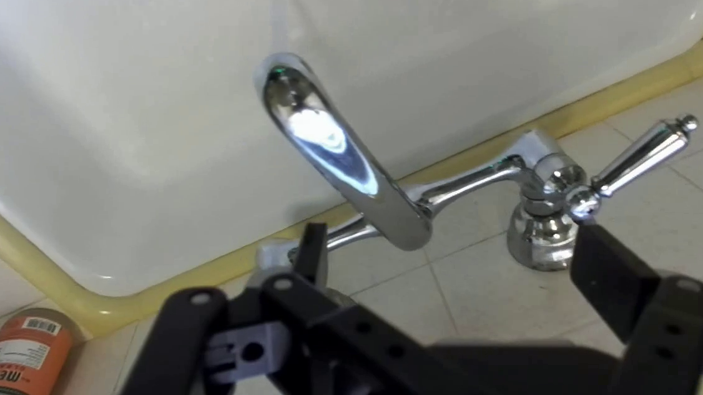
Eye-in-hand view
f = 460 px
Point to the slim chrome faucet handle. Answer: <642, 156>
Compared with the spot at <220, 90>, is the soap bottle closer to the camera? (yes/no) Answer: Yes
